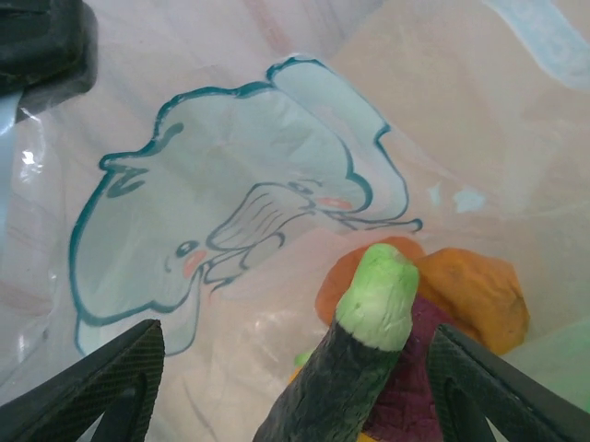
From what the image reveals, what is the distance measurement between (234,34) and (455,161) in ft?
1.176

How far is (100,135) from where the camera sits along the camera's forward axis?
0.465 meters

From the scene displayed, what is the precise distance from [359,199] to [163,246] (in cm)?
26.6

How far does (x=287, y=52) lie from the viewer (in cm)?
58.0

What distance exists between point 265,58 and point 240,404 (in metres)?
0.478

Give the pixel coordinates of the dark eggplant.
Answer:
(341, 396)

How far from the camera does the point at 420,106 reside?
0.419m

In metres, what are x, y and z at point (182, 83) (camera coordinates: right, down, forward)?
(-0.153, -0.187, 0.500)

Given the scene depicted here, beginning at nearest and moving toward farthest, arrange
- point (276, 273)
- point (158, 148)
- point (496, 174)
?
point (496, 174) < point (276, 273) < point (158, 148)

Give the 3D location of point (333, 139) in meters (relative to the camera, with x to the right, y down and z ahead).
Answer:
(0.054, -0.106, 0.483)

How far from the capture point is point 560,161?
12.11 inches

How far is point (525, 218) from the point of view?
0.970 feet

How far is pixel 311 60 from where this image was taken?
608 mm

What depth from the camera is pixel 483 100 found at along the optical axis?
0.382 m

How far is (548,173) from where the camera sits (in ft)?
1.007

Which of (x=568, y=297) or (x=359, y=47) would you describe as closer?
(x=568, y=297)

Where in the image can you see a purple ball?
[419, 364]

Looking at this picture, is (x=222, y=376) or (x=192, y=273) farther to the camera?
(x=192, y=273)

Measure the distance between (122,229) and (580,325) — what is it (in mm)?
506
